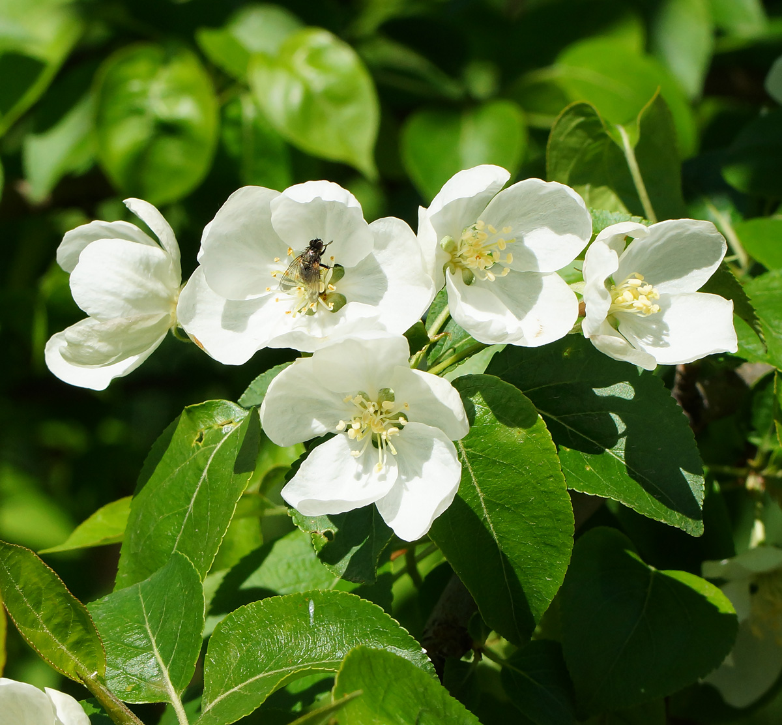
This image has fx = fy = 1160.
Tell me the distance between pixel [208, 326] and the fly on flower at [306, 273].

1.9 cm

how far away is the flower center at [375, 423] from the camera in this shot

18.7 cm

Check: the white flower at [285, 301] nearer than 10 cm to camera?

No

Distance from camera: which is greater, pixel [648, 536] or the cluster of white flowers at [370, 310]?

Pixel [648, 536]

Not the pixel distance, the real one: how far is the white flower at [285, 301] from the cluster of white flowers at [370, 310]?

1.8 cm

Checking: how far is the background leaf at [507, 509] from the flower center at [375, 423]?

2.5 cm

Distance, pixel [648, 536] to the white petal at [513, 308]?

6.2 cm

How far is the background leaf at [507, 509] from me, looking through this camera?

18.2 cm

